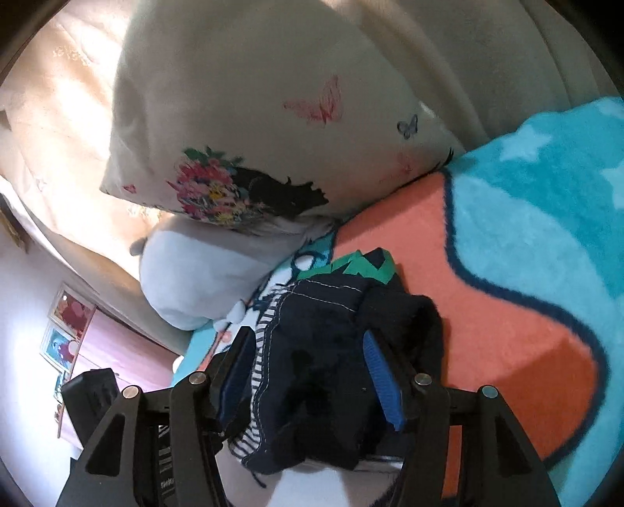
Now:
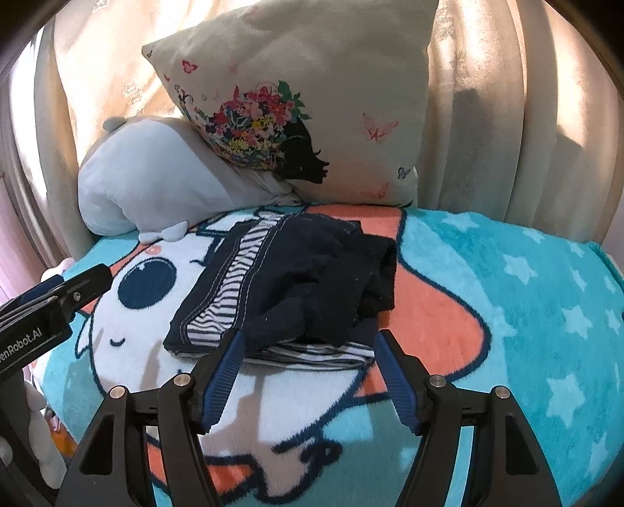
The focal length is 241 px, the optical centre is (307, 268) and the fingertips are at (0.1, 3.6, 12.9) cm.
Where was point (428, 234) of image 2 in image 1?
[490, 196]
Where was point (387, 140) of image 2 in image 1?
[345, 108]
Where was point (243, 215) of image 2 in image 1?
[282, 271]
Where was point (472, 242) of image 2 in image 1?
[554, 175]
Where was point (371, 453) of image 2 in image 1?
out of view
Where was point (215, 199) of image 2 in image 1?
[248, 271]
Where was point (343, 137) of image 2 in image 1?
[294, 146]
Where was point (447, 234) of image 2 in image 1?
[517, 179]
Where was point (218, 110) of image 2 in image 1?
[181, 204]
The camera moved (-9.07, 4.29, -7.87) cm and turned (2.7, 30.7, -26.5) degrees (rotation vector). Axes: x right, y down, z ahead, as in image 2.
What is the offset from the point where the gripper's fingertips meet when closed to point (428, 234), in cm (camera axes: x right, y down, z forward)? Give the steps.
Same point in image 1: (490, 196)
Lens distortion: too large to triangulate
Depth ≈ 26.4 cm
Right of the camera ≈ 14.7 cm
Down from the camera ≈ -4.2 cm
From the fingertips = (right, down, depth) - fingertips = (14.7, -4.2, 26.4) - (0.1, 3.6, 12.9) = (14.6, -7.8, 13.5) cm
Between the fingers? no
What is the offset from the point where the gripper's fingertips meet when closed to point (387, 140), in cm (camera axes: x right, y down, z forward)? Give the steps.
Same point in image 1: (345, 108)
Lens distortion: significant, but it mostly cancels in the depth
With the camera's turn undone = (345, 108) rotated by (-2.7, -30.7, 26.5) degrees = (282, 129)
Shift in x = 282 - 387 = -105 px
Pixels from centre = 282 - 307 = -25 px
Depth = (focal length · move right - pixels from centre · move ahead) / shift = (241 · (-9.07) - (-25) · (-7.87)) / (-105) = (-2185.87 - 196.75) / (-105) = -2382.62 / (-105) = 22.7 cm
Right of the camera ≈ 8.8 cm
Down from the camera ≈ -14.0 cm
From the fingertips = (right, down, depth) - fingertips = (8.8, -14.0, 22.7) - (0.1, 3.6, 12.9) = (8.7, -17.6, 9.8) cm
Between the fingers? no
